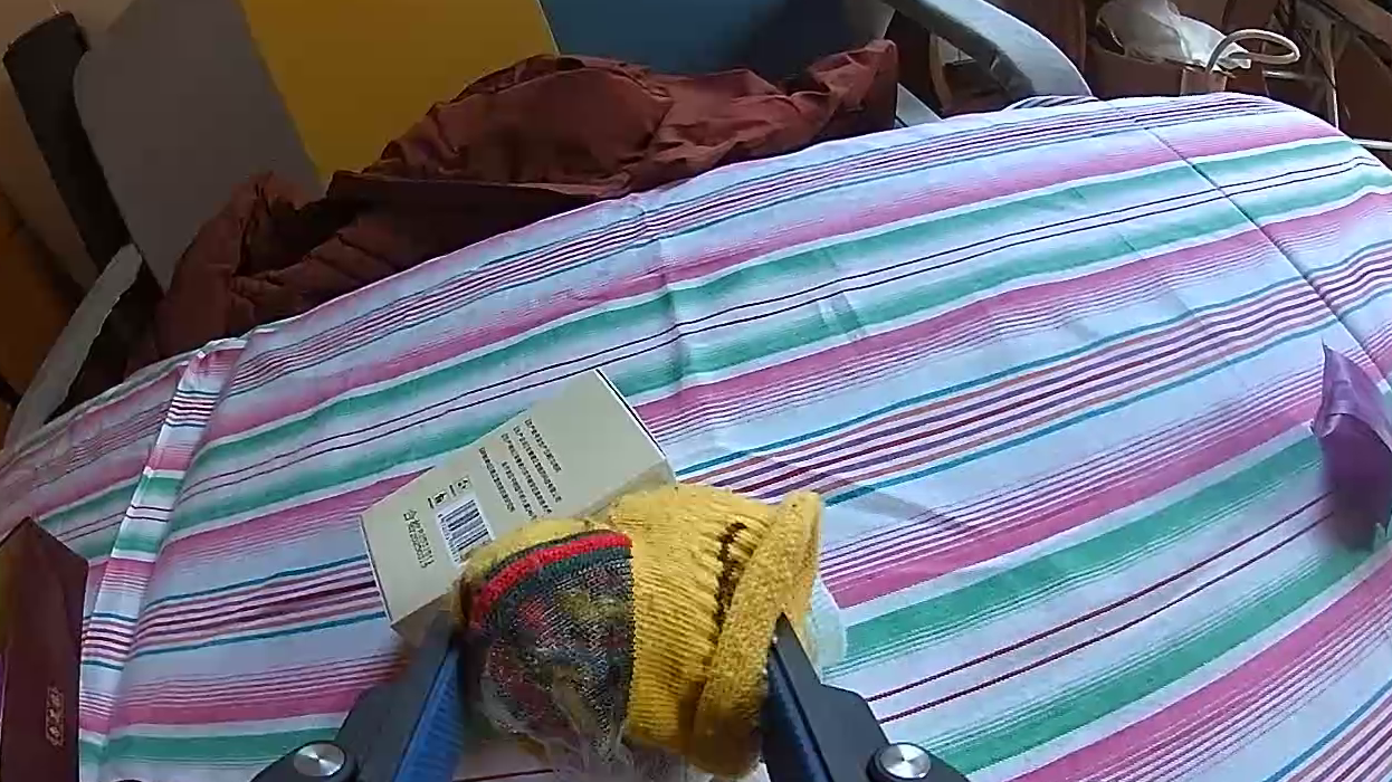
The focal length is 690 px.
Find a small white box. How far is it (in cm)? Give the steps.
Pixel: (571, 454)
Endpoints: (377, 581), (637, 419)
Size in pixels = sqrt((637 - 377)^2 + (581 - 419)^2) = 306 px
Physical size: about 9.5 cm
Distance = focal length * physical size / size in pixels = 690 * 9.5 / 306 = 21.4 cm
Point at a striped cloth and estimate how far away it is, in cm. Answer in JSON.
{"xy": [1030, 343], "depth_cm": 23.8}
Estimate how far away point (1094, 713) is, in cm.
15.2
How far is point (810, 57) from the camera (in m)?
0.765
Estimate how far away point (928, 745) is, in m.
0.167
